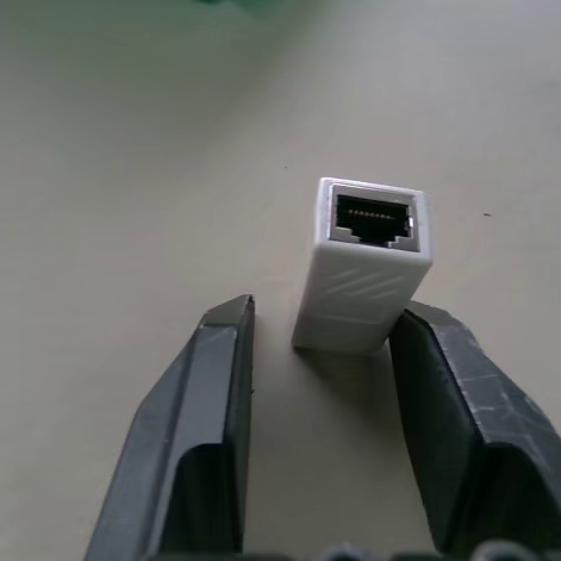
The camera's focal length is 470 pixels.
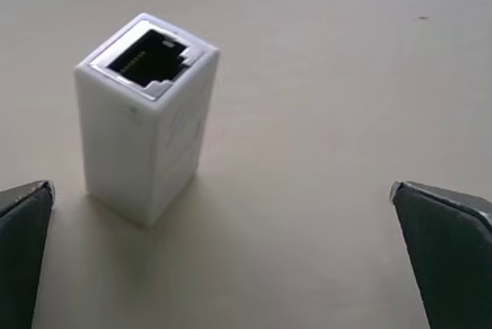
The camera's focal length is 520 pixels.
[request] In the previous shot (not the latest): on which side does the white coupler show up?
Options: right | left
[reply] right
